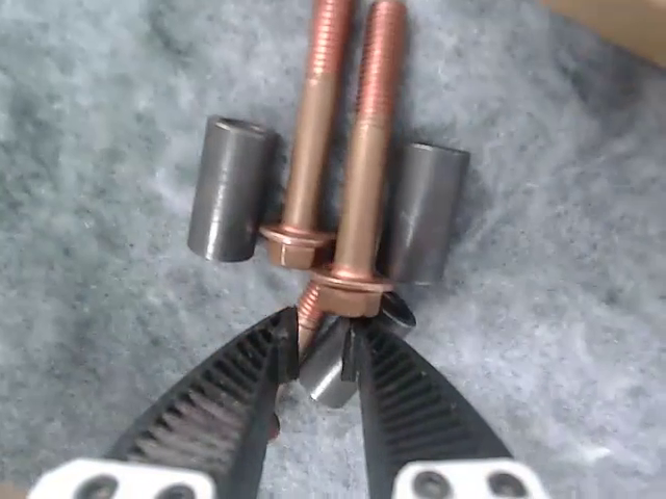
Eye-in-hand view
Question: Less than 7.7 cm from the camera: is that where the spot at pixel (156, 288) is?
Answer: no

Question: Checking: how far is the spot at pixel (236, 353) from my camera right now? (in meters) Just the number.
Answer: 0.108

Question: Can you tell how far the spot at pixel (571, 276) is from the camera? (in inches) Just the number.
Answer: 5.1

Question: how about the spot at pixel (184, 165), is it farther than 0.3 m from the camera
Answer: no

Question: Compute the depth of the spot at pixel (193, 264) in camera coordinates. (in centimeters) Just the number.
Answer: 13.5

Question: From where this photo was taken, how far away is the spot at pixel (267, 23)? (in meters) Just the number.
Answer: 0.116

